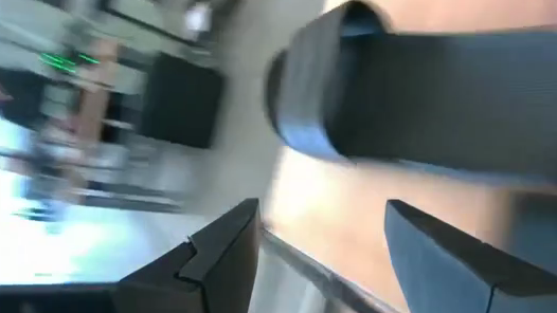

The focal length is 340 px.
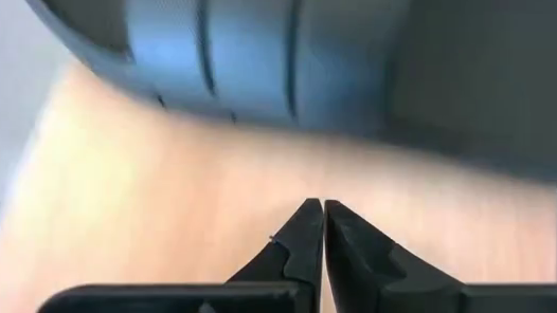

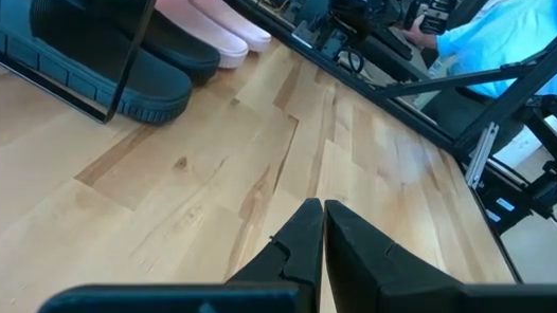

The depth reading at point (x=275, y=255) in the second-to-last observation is 0.07 meters.
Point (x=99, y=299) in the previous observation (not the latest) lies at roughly 0.04 meters from the camera.
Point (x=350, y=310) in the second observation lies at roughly 0.08 meters from the camera.
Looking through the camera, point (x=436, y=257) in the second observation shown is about 0.14 meters away.
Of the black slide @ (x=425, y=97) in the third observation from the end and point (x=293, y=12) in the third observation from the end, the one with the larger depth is point (x=293, y=12) in the third observation from the end.
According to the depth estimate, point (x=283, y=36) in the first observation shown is 2.19 meters from the camera.
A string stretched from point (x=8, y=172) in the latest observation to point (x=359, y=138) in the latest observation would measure 0.43 meters.
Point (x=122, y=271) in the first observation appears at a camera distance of 3.61 meters.
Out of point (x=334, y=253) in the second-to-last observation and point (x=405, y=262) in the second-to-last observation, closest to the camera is point (x=405, y=262) in the second-to-last observation.
